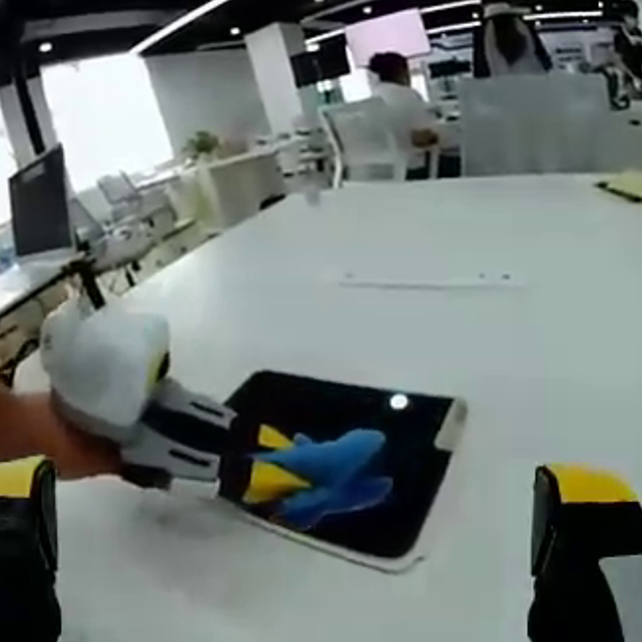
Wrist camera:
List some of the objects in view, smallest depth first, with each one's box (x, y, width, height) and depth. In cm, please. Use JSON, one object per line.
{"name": "blue cloth", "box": [257, 429, 136, 100], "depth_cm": 26.3}
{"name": "black computer monitor", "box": [10, 146, 63, 111], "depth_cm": 84.8}
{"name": "white office chair", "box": [458, 73, 156, 103], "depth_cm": 87.7}
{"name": "white office chair", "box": [320, 99, 91, 87], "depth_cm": 223.8}
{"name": "white office chair", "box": [97, 172, 45, 49], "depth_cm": 395.0}
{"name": "green potted plant", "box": [184, 130, 37, 32], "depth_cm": 427.5}

